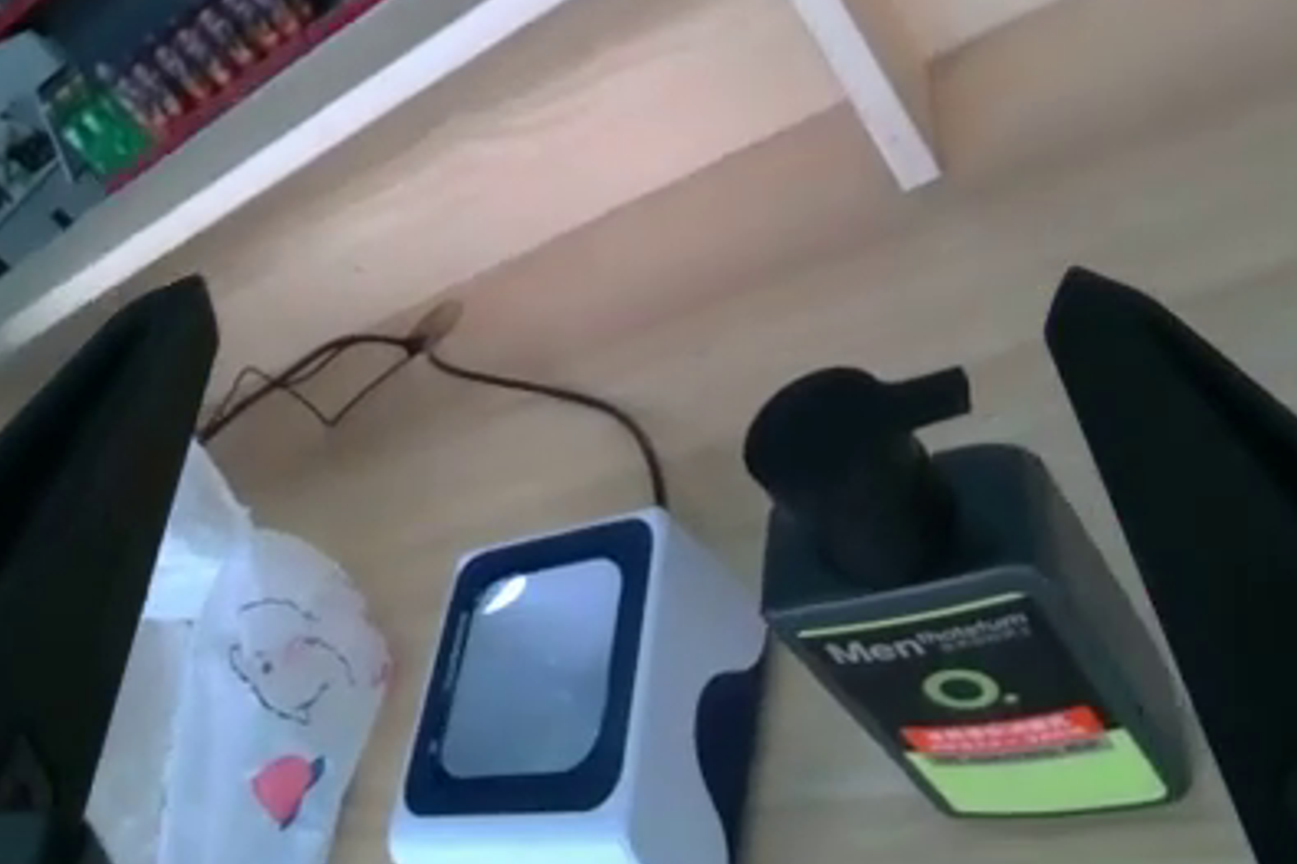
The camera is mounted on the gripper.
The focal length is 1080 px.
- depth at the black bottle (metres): 0.21
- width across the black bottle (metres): 0.06
